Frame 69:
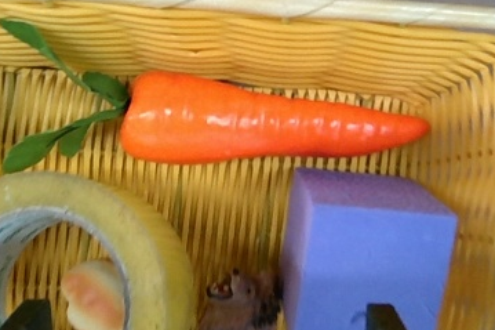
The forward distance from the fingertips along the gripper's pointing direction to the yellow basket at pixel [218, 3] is 4.6 cm.
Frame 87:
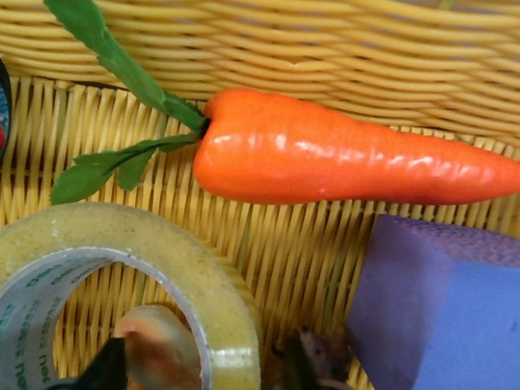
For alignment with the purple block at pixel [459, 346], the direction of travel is right.
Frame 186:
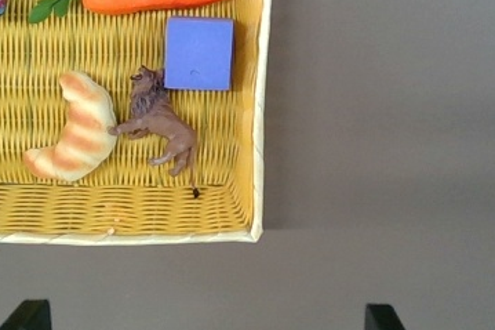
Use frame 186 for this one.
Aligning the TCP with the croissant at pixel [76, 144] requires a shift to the left.
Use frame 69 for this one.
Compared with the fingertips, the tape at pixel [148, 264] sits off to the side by 2.8 cm left.
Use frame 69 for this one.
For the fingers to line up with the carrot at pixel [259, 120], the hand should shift 1.6 cm right.
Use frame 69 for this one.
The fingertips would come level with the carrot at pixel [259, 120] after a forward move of 8.0 cm.
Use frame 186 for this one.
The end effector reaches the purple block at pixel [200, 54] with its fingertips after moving 3.0 cm left, 8.2 cm up and 33.1 cm forward.
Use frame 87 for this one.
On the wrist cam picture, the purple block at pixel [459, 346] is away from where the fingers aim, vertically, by 2.4 cm up.
